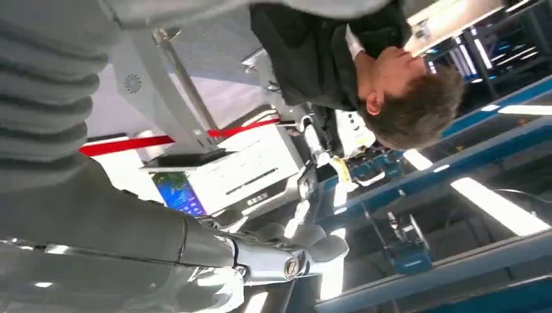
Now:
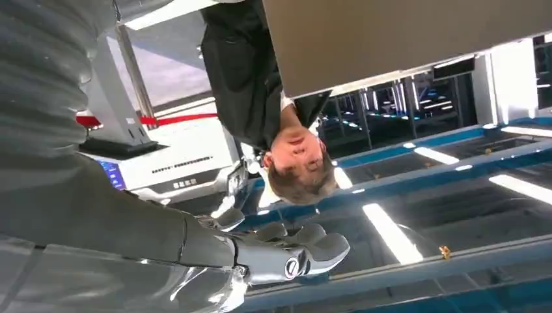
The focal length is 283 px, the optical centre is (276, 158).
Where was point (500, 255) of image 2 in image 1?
out of view
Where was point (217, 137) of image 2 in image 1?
[278, 147]
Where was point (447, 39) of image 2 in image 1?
out of view
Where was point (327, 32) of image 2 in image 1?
out of view
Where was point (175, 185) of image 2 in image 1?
[249, 202]
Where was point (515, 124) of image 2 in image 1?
out of view
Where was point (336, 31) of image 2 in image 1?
out of view
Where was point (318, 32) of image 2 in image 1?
out of view
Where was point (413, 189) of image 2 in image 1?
[509, 153]
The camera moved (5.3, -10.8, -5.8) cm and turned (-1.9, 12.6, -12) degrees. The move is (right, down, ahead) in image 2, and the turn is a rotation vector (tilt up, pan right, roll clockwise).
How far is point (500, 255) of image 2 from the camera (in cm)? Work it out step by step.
Same point in image 1: out of view, so can't triangulate
Depth ≈ 225.1 cm
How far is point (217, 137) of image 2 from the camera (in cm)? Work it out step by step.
Same point in image 1: (278, 147)
Lens distortion: small
Corrected for the turn = (278, 147) rotated by (1.9, -12.6, 12) degrees = (219, 131)
Shift in y = 131 − 137 = -6 px, too small to triangulate
Depth ≈ 619.9 cm
